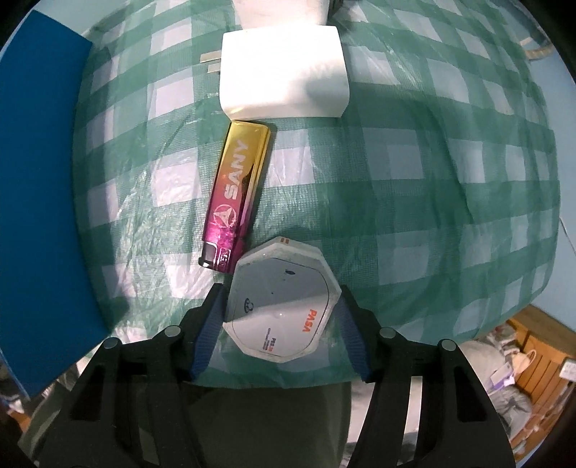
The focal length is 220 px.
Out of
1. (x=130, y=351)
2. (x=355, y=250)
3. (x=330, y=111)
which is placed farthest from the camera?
(x=355, y=250)

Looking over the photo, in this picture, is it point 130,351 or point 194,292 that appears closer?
point 130,351

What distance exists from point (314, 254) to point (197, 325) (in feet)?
0.203

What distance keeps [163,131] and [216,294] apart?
0.107 meters

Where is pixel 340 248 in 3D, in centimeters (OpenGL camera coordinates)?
(3.4, -0.9, -12.2)

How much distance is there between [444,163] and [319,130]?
8.4 cm

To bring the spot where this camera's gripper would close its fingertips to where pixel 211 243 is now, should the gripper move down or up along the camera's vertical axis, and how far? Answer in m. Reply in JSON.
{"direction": "up", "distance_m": 0.031}

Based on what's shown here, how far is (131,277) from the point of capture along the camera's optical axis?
13.5 cm

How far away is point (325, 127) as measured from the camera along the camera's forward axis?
0.368ft

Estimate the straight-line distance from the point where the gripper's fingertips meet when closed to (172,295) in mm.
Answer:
74

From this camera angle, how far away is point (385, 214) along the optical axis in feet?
0.379

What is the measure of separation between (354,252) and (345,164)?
50 mm

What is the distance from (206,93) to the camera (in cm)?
11.4

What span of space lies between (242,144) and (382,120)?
82 millimetres

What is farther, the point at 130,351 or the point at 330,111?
the point at 330,111

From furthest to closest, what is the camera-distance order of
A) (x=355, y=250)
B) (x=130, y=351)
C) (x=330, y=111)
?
(x=355, y=250) > (x=330, y=111) > (x=130, y=351)

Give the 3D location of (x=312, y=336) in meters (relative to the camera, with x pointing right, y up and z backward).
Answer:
(0.017, -0.054, -0.106)

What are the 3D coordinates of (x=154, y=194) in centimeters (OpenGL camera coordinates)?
(-8.0, 2.5, -12.6)

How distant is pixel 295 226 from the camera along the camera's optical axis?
0.122m

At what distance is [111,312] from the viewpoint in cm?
14.2

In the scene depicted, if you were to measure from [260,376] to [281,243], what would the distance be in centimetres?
10.4

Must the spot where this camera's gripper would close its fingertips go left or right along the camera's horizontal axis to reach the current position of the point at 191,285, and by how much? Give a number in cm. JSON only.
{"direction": "left", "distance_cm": 5.7}

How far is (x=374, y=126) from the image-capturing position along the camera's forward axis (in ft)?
0.358

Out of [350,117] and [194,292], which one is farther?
[194,292]

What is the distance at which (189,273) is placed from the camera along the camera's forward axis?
13.1cm

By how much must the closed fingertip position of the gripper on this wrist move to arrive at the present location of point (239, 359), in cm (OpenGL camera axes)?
(-2.9, -5.1, -0.5)

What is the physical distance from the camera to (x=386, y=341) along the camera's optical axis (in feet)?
0.224
